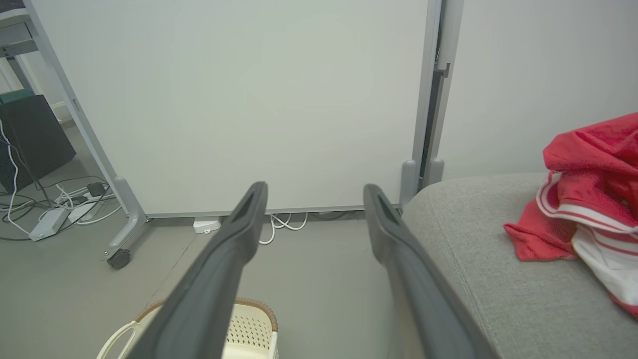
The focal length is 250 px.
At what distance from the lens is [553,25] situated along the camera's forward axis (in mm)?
514

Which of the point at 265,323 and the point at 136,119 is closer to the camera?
the point at 265,323

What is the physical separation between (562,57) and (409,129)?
1.274ft

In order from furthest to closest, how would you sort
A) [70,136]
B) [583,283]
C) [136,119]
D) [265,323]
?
[70,136] → [136,119] → [265,323] → [583,283]

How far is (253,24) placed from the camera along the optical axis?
1.845 ft

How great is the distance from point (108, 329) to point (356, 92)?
2.937ft

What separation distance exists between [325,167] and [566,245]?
57.3 centimetres

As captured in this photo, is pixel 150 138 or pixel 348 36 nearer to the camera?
pixel 348 36

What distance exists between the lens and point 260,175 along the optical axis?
0.778m

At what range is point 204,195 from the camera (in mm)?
835

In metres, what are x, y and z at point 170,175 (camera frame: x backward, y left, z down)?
(-0.800, 0.487, -0.006)

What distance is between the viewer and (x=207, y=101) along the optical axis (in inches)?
26.12

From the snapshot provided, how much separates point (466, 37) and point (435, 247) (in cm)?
50.7

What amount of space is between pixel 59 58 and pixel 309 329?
969 mm

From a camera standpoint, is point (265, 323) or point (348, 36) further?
point (348, 36)

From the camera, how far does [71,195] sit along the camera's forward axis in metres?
1.169

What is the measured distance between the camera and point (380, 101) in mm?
642

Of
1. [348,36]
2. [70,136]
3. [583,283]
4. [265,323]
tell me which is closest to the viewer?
[583,283]

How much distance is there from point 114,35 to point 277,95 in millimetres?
432

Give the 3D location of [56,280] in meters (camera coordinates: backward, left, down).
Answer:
(-0.749, 0.860, 0.341)

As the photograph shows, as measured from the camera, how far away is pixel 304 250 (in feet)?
2.574

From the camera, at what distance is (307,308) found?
0.616 meters

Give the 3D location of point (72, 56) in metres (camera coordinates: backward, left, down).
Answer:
(-0.615, 0.658, -0.326)
